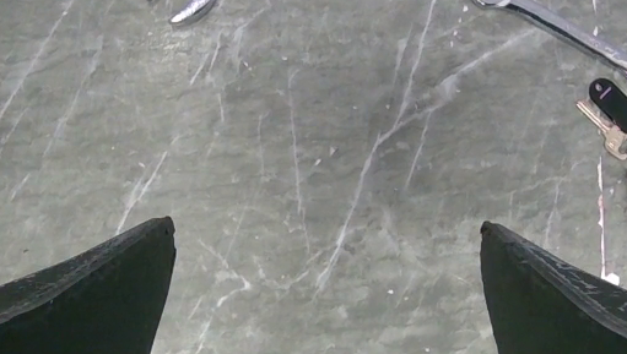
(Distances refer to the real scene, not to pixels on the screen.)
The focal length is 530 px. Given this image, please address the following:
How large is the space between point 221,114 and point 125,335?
0.254 metres

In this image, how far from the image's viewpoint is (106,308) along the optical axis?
111 mm

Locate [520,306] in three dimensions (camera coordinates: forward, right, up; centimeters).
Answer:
(11.2, 4.5, -2.8)

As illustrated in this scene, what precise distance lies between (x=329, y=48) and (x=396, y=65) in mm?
49

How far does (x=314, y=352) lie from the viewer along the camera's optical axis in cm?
34.3

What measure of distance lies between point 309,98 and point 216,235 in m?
0.111

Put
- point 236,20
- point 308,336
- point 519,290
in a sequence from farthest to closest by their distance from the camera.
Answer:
point 236,20, point 308,336, point 519,290

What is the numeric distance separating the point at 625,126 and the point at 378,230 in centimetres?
19.6

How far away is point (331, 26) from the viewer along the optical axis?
1.224 ft

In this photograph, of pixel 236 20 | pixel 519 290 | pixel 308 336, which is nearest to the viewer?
pixel 519 290

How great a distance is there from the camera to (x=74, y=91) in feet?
1.183

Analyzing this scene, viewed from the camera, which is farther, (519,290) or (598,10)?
(598,10)

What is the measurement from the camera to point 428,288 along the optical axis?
35.0 cm

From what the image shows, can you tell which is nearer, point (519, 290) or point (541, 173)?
point (519, 290)

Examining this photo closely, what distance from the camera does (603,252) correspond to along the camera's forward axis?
357 mm

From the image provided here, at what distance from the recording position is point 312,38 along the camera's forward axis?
1.218 feet

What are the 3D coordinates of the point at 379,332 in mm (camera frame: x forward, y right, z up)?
(345, 44, -102)

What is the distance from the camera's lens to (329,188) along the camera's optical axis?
14.06 inches

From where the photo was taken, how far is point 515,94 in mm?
371

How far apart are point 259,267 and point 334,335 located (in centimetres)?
6.5

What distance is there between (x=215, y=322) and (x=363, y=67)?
19.7 cm

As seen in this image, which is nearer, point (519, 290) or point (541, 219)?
point (519, 290)

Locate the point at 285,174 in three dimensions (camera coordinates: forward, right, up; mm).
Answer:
(357, -18, 2)
